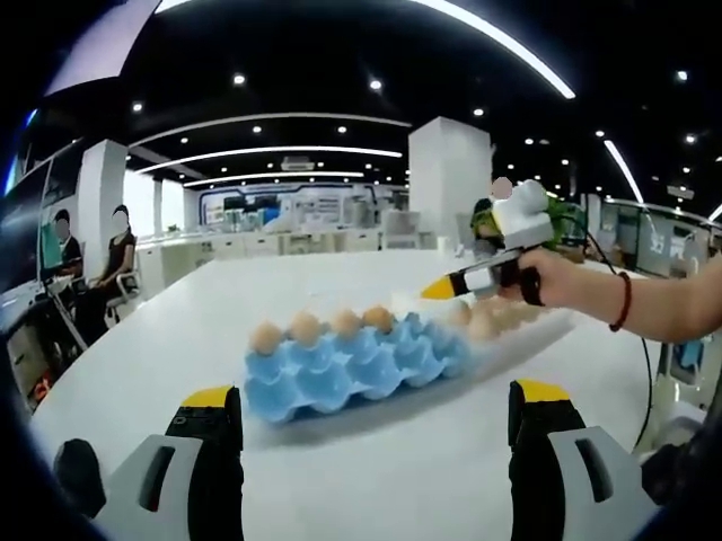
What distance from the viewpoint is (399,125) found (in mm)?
3900

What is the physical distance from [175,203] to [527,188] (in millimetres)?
7581

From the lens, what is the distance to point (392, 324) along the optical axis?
11.92 inches

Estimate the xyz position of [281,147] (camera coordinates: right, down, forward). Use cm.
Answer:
(-196.2, -284.7, 450.1)

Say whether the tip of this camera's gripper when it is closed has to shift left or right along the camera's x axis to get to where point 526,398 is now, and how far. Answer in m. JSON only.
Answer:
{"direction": "right", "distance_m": 0.070}

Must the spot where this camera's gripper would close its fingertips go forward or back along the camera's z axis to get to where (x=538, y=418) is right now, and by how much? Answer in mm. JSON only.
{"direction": "back", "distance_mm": 63}

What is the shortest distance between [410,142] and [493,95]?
6.319 feet

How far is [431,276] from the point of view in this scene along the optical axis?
0.708 metres

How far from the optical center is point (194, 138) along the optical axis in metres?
3.288

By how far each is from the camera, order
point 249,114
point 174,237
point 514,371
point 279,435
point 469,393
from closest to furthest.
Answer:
point 279,435, point 469,393, point 514,371, point 249,114, point 174,237

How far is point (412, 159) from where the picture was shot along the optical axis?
13.158 feet

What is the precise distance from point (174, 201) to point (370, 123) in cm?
561.7

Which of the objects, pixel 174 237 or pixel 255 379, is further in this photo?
pixel 174 237

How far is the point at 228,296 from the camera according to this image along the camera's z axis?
0.502 meters

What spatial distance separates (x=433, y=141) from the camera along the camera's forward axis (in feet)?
10.877

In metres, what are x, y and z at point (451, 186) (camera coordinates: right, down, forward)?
(1.249, -1.365, 3.345)

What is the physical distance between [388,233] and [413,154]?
193.6 centimetres

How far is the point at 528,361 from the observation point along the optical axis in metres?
0.256

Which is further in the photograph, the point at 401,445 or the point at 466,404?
the point at 466,404

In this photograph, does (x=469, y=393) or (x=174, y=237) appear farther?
(x=174, y=237)

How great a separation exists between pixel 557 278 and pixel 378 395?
0.775ft

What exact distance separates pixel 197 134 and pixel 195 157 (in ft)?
3.394

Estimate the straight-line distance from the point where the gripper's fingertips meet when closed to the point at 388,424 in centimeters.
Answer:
10.1

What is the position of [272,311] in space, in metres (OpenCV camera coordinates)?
(-0.188, 0.069, 0.431)

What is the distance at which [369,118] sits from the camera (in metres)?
3.612

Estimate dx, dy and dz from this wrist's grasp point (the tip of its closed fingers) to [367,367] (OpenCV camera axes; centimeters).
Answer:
(0.0, 4.0, 10.0)

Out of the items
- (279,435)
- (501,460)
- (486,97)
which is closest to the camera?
(501,460)
